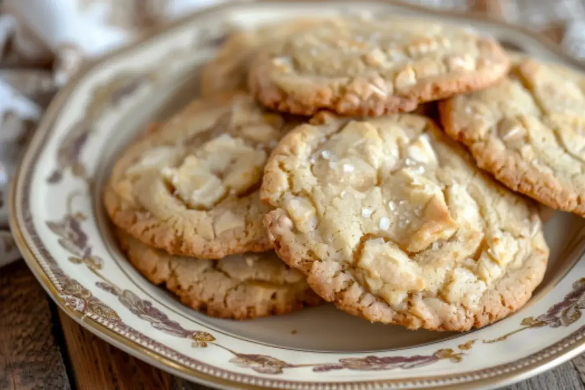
In the comparison between the point at (248, 51) and the cookie at (400, 224), the closer to the camera is the cookie at (400, 224).
Measured in 3D, the distance from the point at (434, 157) to the cookie at (400, 224) is 26 millimeters.
The camera sees the point at (533, 75) at a depth of 261 millimeters.
